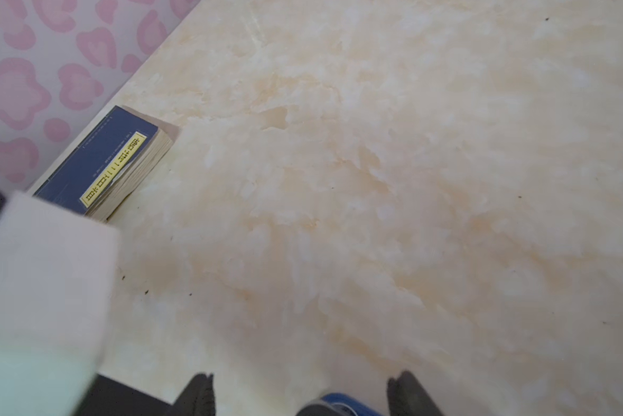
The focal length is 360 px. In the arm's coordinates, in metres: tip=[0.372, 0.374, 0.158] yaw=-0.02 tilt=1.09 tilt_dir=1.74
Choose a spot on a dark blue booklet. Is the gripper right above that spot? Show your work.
Dark blue booklet: pixel (113, 145)
Spot straight below the gripper: (359, 414)
Error right in the image ≈ -0.269 m
Error up in the image ≈ 0.260 m
Image right, in the arm's axes = (cos(yaw), sin(yaw)) = (cos(-0.02), sin(-0.02)) = (1.000, -0.020)
Image up, in the arm's axes = (-sin(yaw), cos(yaw)) = (0.020, 1.000)
Move = error right · image right + error up · image up = -0.269 · (1.000, -0.020) + 0.260 · (0.020, 1.000) = (-0.264, 0.265) m
Target = tip + move = (0.372, 0.374) + (-0.264, 0.265) = (0.108, 0.639) m
Distance to move = √((-0.264)² + 0.265²) = 0.374 m
Lined up (within 0.02 m)? 0.374 ≥ 0.02, so no
